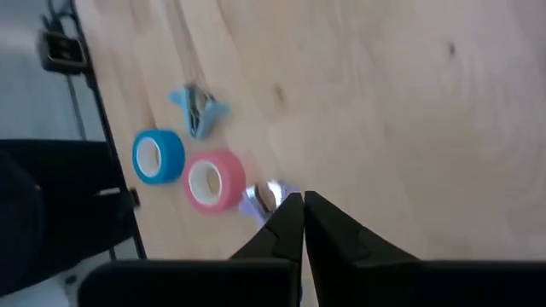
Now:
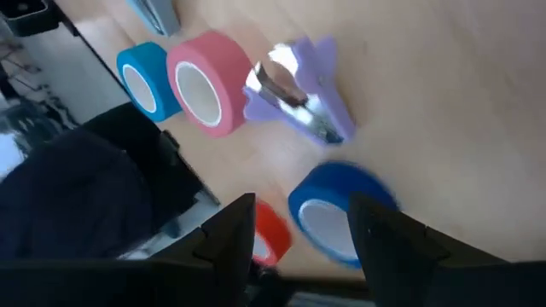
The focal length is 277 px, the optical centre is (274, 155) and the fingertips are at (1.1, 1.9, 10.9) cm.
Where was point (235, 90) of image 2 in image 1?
[233, 191]
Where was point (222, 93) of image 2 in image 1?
[226, 189]
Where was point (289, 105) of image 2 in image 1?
[264, 211]
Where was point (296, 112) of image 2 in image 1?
[267, 216]
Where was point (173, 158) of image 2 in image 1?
[122, 212]
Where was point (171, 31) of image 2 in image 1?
[201, 137]
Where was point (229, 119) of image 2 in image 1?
[221, 205]
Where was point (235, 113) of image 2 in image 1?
[227, 203]
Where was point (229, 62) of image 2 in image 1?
[236, 174]
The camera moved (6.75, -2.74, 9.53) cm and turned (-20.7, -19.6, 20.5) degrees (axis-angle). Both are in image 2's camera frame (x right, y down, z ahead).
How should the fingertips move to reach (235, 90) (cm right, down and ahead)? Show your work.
Match in image 1: (233, 191)
Lens distortion: small
With the camera's turn undone = (233, 191) rotated by (20.7, 19.6, -20.5) degrees = (325, 86)
Shift in x = 325 - 235 = 90 px
Pixels from centre = 325 - 274 = 51 px
Depth = (focal length * move right - pixels from centre * move ahead) / shift = (277 * 6.75 - 51 * 9.53) / 90 = (1869.75 - 486.03) / 90 = 1383.72 / 90 = 15.4 cm
Right of the camera = (x - centre x) * depth / focal length = (235 - 274) * 15.4 / 277 = -2.2 cm
Down from the camera = (y - centre y) * depth / focal length = (90 - 155) * 15.4 / 277 = -3.6 cm
From the fingertips = (right, down, depth) - fingertips = (-2.2, -3.6, 15.4) - (1.1, 1.9, 10.9) = (-3.3, -5.5, 4.5) cm
Between the fingers? no
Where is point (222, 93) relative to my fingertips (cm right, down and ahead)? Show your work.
Match in image 1: (226, 189)
Lens distortion: small
With the camera's turn undone = (226, 189) rotated by (20.7, 19.6, -20.5) degrees = (318, 86)
Shift in x = 318 - 222 = 96 px
Pixels from centre = 318 - 274 = 44 px
Depth = (focal length * move right - pixels from centre * move ahead) / shift = (277 * 6.75 - 44 * 9.53) / 96 = (1869.75 - 419.32) / 96 = 1450.43 / 96 = 15.1 cm
Right of the camera = (x - centre x) * depth / focal length = (222 - 274) * 15.1 / 277 = -2.8 cm
Down from the camera = (y - centre y) * depth / focal length = (93 - 155) * 15.1 / 277 = -3.4 cm
From the fingertips = (right, down, depth) - fingertips = (-2.8, -3.4, 15.1) - (1.1, 1.9, 10.9) = (-3.9, -5.3, 4.2) cm
Between the fingers? no
